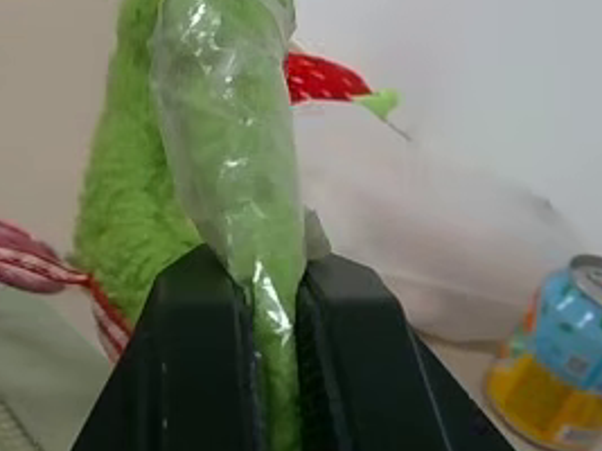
distance from the point at (172,312) to the point at (585,402)? Give it in inches. A rough figure will do.
=> 16 in
Work out whether the point at (585,402) or the point at (100,145) is the more distant one.
=> the point at (585,402)
From where this photo was taken, how far away is the point at (172,312)? Give it in inches. A rough figure will do.
=> 3 in
For my depth test, please say which of the point at (472,319) and the point at (192,136) is the farther object.
=> the point at (472,319)
what depth is the point at (264,201) at
Give it in inches. A rough figure will do.
=> 4 in
What's the distance to the point at (452,107) from the camera position? Give it in inches. A rough figure will do.
=> 28 in
